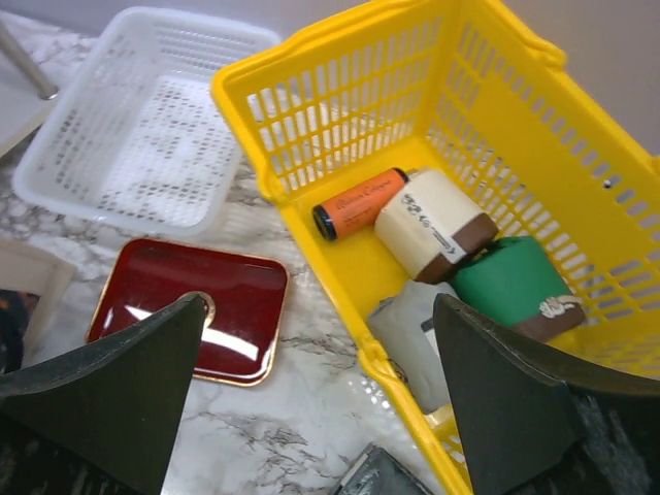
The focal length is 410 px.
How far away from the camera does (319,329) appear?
534mm

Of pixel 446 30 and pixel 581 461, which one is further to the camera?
pixel 446 30

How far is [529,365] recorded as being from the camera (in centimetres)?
8.1

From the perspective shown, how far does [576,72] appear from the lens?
19.74 inches

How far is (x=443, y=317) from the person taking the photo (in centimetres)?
13.5

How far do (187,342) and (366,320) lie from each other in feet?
1.196

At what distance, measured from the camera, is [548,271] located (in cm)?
45.5

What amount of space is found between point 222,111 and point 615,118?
512 mm

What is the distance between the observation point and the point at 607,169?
15.34 inches

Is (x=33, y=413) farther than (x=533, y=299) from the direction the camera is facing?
No

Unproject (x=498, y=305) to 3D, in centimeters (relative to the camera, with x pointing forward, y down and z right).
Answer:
(44.8, 6.2, 18.4)

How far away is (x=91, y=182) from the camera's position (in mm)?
596

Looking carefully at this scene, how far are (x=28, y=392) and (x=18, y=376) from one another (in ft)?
0.055

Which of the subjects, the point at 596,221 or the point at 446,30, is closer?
the point at 596,221

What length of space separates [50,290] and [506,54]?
0.628 m

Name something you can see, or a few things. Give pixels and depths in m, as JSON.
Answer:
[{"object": "white basket", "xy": [144, 113], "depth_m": 0.657}, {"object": "orange tube", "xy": [361, 201], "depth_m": 0.538}, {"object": "cream-and-brown container", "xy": [433, 223], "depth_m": 0.468}]

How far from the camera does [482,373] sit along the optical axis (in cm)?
10.1

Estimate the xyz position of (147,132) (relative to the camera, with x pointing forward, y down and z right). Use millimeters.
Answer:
(644, -188, -296)
